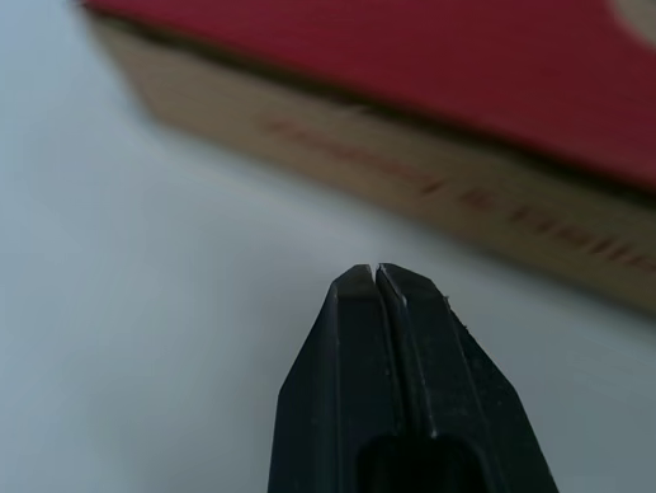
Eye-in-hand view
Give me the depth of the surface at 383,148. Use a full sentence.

The camera sees the surface at 383,148 at a depth of 10.5 cm.

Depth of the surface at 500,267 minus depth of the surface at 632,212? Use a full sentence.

The extra depth of the surface at 500,267 over the surface at 632,212 is 3.5 cm.

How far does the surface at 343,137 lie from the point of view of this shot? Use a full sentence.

The camera is separated from the surface at 343,137 by 10.9 cm.

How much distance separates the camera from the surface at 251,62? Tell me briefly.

The surface at 251,62 sits 10.1 cm from the camera.

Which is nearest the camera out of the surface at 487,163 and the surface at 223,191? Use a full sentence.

Comparing the surface at 487,163 and the surface at 223,191, the smaller distance from the camera belongs to the surface at 487,163.

